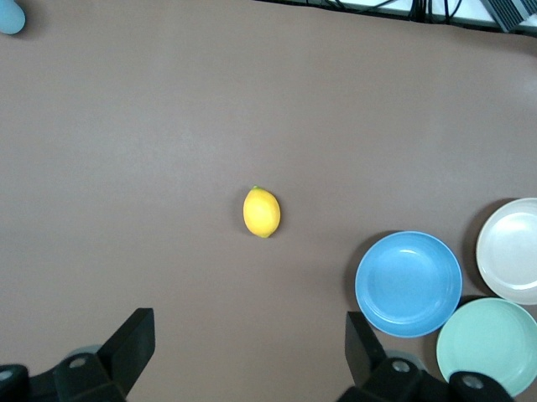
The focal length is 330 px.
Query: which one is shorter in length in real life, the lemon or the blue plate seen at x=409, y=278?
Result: lemon
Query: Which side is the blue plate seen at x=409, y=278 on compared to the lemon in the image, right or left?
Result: right
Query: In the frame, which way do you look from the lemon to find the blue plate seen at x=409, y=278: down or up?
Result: down
